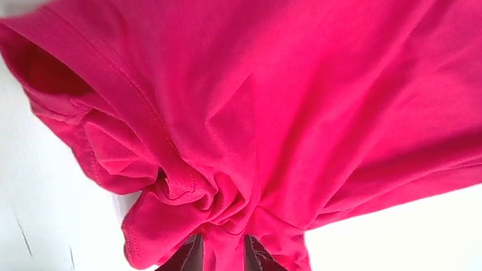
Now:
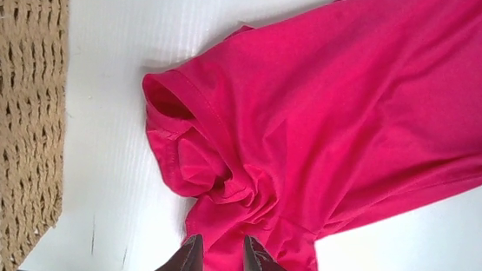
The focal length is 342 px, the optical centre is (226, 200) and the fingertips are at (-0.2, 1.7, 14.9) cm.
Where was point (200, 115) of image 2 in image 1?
[102, 85]
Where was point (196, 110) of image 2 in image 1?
[94, 78]
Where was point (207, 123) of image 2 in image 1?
[117, 99]
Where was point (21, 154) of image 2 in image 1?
out of view
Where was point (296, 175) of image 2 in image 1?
[276, 156]
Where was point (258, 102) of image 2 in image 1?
[194, 57]
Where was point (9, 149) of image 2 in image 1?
out of view
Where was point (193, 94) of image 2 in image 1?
[83, 49]
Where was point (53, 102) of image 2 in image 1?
out of view
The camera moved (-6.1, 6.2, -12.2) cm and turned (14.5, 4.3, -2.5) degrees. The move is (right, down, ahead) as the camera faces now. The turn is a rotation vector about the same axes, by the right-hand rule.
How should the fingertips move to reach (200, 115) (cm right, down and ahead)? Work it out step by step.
Match in image 1: (102, 85)
Lens distortion: small
Corrected for the turn = (102, 85) rotated by (-14.5, -4.3, 2.5) degrees = (83, 168)
Parallax in x = 83 - 200 = -117 px
Pixels from centre = 83 - 226 = -143 px
Depth = (focal length · move right - pixels from centre · move ahead) / parallax = (342 · (-6.1) - (-143) · (-12.2)) / (-117) = (-2086.2 - 1744.6) / (-117) = -3830.8 / (-117) = 32.7 cm
Right of the camera = (x - centre x) · depth / focal length = (200 - 226) · 32.7 / 342 = -2.5 cm
Down from the camera = (y - centre y) · depth / focal length = (115 - 200) · 32.7 / 342 = -8.1 cm
Offset = (right, down, depth) - fingertips = (-2.5, -8.1, 32.7) - (-0.2, 1.7, 14.9) = (-2.3, -9.8, 17.8) cm
If I closed now, would that point be between the fingertips? no
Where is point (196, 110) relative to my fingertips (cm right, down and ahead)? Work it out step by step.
Match in image 1: (94, 78)
Lens distortion: small
Corrected for the turn = (94, 78) rotated by (-14.5, -4.3, 2.5) degrees = (76, 161)
Parallax in x = 76 - 196 = -120 px
Pixels from centre = 76 - 226 = -150 px
Depth = (focal length · move right - pixels from centre · move ahead) / parallax = (342 · (-6.1) - (-150) · (-12.2)) / (-120) = (-2086.2 - 1830) / (-120) = -3916.2 / (-120) = 32.6 cm
Right of the camera = (x - centre x) · depth / focal length = (196 - 226) · 32.6 / 342 = -2.9 cm
Down from the camera = (y - centre y) · depth / focal length = (110 - 200) · 32.6 / 342 = -8.6 cm
Offset = (right, down, depth) - fingertips = (-2.9, -8.6, 32.6) - (-0.2, 1.7, 14.9) = (-2.7, -10.3, 17.7) cm
If I closed now, would that point be between the fingertips? no
